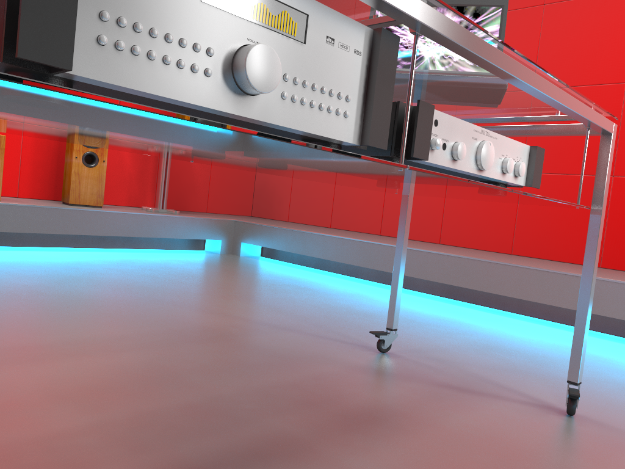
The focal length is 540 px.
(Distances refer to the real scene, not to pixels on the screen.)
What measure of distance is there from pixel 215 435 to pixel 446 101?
33.8 inches

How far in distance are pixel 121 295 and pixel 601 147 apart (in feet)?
5.44

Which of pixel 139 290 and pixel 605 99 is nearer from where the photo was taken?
pixel 139 290

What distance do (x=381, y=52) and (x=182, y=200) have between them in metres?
4.00

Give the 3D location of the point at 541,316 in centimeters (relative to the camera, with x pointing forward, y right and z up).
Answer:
(257, 109, -39)

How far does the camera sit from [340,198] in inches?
168

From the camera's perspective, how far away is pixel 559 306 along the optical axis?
7.61 feet

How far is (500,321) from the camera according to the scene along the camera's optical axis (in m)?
2.38

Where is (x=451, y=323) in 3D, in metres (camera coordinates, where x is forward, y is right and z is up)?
(2.21, 0.57, -0.36)

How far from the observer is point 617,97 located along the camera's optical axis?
9.58ft

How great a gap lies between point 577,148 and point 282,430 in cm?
271

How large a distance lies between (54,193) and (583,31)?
3.49 metres

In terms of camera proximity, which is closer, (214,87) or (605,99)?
(214,87)

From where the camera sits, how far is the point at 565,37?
3.12 meters

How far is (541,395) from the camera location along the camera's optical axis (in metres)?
1.38

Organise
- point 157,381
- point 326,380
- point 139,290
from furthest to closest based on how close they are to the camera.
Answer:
1. point 139,290
2. point 326,380
3. point 157,381

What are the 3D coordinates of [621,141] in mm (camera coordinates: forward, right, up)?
(2900, 1656, 499)

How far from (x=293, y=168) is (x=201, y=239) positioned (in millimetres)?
2902

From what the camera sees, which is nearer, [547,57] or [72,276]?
[72,276]

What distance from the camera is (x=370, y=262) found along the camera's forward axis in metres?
3.04

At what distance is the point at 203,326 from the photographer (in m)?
1.71

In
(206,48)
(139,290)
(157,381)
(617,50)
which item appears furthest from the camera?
(617,50)

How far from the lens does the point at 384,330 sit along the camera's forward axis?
76.6 inches
